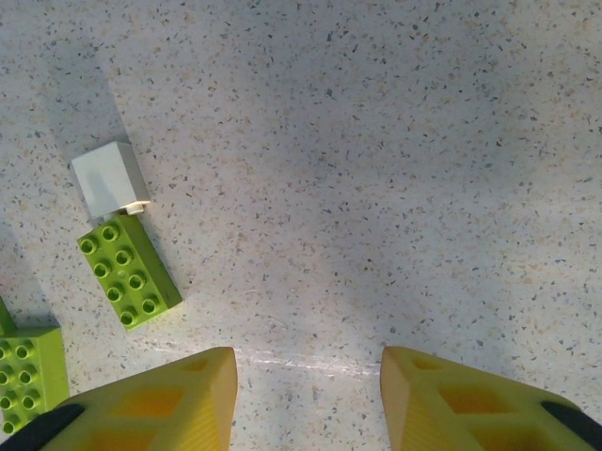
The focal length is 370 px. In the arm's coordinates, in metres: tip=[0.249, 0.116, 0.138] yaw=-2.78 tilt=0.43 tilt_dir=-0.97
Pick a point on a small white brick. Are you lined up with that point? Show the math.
Small white brick: pixel (110, 177)
Going straight down, the gripper lands at: (330, 279)
Offset right in the picture ≈ -0.128 m
Offset up in the picture ≈ 0.062 m
Picture right, in the arm's axes = (cos(yaw), sin(yaw)) = (cos(-2.78), sin(-2.78)) = (-0.935, -0.354)
Picture up, in the arm's axes = (-sin(yaw), cos(yaw)) = (0.354, -0.935)
Move = offset right × picture right + offset up × picture up = -0.128 × (-0.935, -0.354) + 0.062 × (0.354, -0.935) = (0.142, -0.013) m
Goal = tip + move = (0.249, 0.116) + (0.142, -0.013) = (0.391, 0.103) m
Distance to move = √(0.142² + (-0.013)²) = 0.143 m
Lined up (within 0.02 m)? 0.143 ≥ 0.02, so no
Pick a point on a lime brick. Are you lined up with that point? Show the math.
Lime brick: pixel (129, 272)
Going straight down, the gripper lands at: (330, 279)
Offset right in the picture ≈ -0.117 m
Offset up in the picture ≈ 0.006 m
Picture right, in the arm's axes = (cos(yaw), sin(yaw)) = (cos(-2.78), sin(-2.78)) = (-0.935, -0.354)
Picture up, in the arm's axes = (-sin(yaw), cos(yaw)) = (0.354, -0.935)
Move = offset right × picture right + offset up × picture up = -0.117 × (-0.935, -0.354) + 0.006 × (0.354, -0.935) = (0.112, 0.036) m
Goal = tip + move = (0.249, 0.116) + (0.112, 0.036) = (0.361, 0.152) m
Distance to move = √(0.112² + 0.036²) = 0.118 m
Lined up (within 0.02 m)? 0.118 ≥ 0.02, so no
